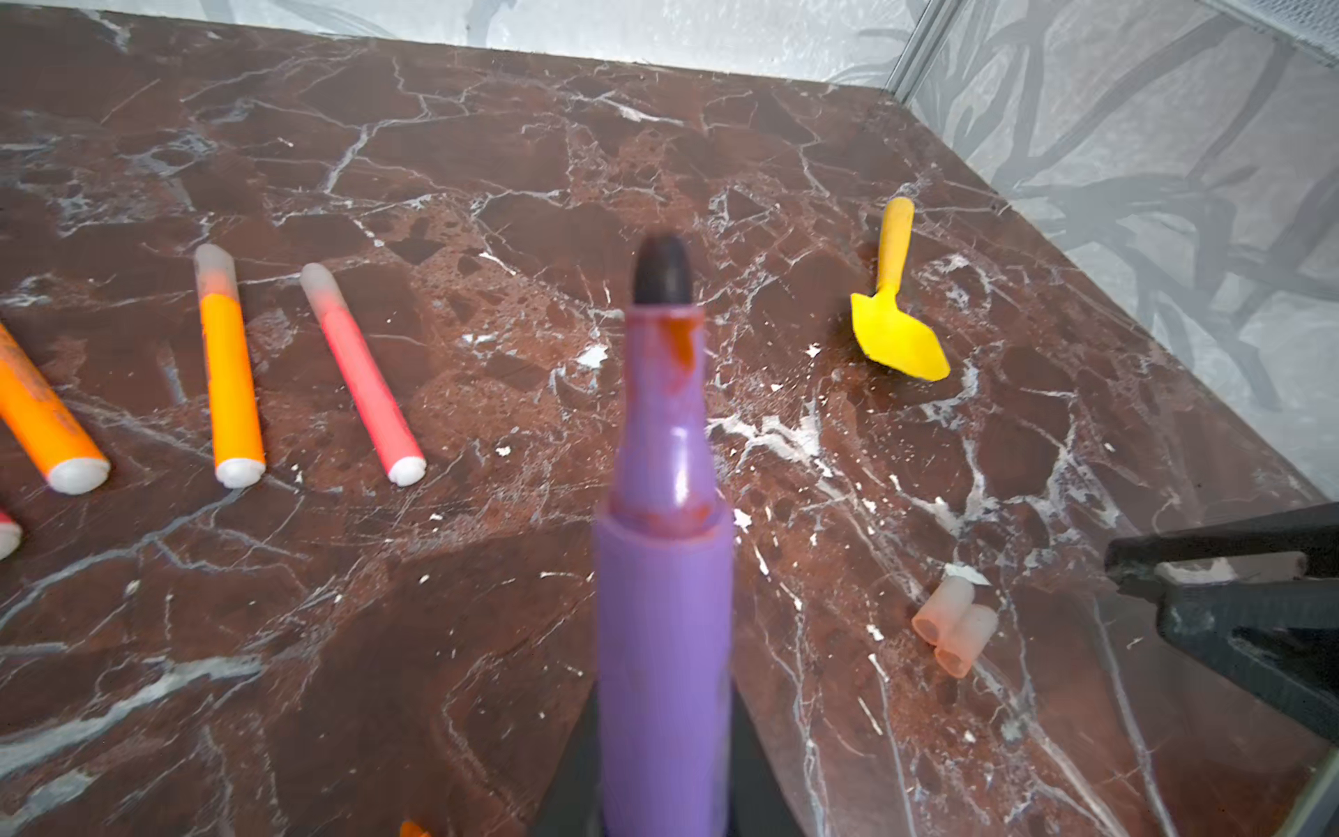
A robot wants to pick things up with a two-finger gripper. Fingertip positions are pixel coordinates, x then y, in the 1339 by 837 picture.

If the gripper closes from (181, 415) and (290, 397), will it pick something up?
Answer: Yes

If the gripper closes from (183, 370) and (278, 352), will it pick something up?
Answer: Yes

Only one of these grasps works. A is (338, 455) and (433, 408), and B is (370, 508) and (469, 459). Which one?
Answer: A

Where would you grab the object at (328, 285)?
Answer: [[319, 386], [398, 360]]

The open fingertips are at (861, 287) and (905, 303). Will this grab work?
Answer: Yes

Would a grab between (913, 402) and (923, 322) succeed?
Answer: Yes

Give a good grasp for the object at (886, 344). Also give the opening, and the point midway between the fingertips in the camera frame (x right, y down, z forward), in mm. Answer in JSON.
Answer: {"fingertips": [[861, 286], [906, 304]], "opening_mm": 40, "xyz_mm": [177, -92, 384]}

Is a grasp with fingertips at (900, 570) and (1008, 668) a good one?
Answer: Yes

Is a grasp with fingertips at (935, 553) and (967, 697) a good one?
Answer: No

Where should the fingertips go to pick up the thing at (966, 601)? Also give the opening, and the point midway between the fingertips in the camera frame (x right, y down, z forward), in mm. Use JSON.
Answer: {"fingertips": [[913, 574], [998, 660]], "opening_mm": 52, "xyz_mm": [149, 97, 244]}

